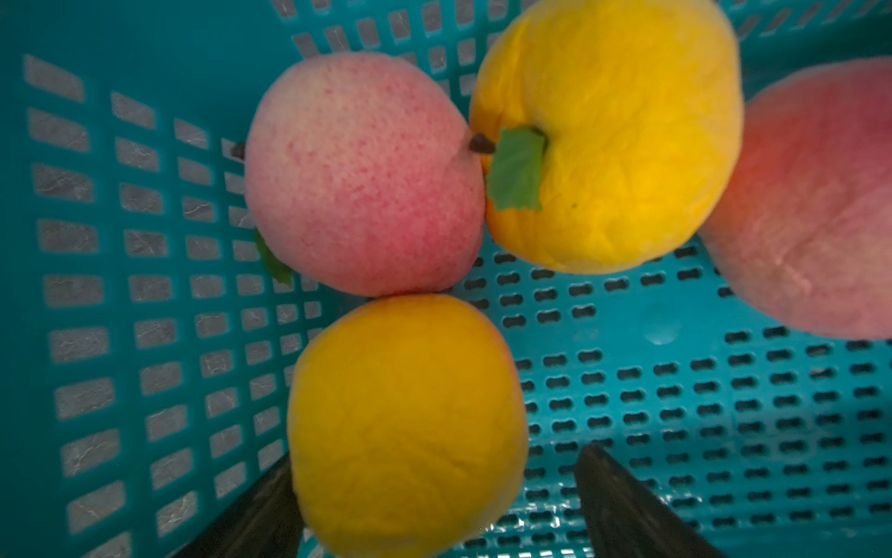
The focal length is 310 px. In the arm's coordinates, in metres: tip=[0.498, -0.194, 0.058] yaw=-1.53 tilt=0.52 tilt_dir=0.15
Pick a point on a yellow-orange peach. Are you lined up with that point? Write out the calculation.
Yellow-orange peach: pixel (405, 425)
Spot straight below the gripper: (443, 458)
Error right in the picture ≈ -0.006 m
Error up in the picture ≈ 0.018 m
Picture right, in the arm's axes = (cos(yaw), sin(yaw)) = (cos(-1.53), sin(-1.53)) = (0.041, -0.999)
Picture up, in the arm's axes = (-sin(yaw), cos(yaw)) = (0.999, 0.041)
Move = error right × picture right + error up × picture up = -0.006 × (0.041, -0.999) + 0.018 × (0.999, 0.041) = (0.018, 0.007) m
Goal = tip + move = (0.498, -0.194) + (0.018, 0.007) = (0.516, -0.187) m
Length of the move = √(0.018² + 0.007²) = 0.019 m
Lined up (within 0.02 m)? 0.019 < 0.02, so yes
